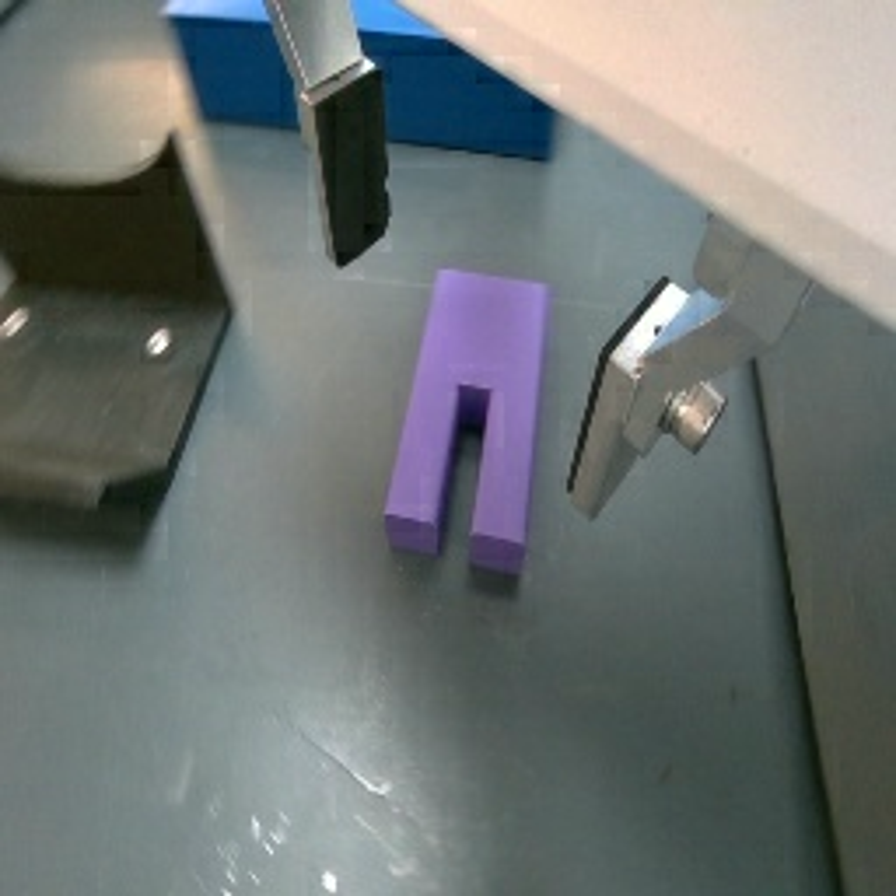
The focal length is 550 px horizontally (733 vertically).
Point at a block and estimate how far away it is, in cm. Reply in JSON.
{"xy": [484, 337], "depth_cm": 23.7}
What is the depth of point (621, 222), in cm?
29.6
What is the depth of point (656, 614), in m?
0.202
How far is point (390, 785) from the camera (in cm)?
18.0
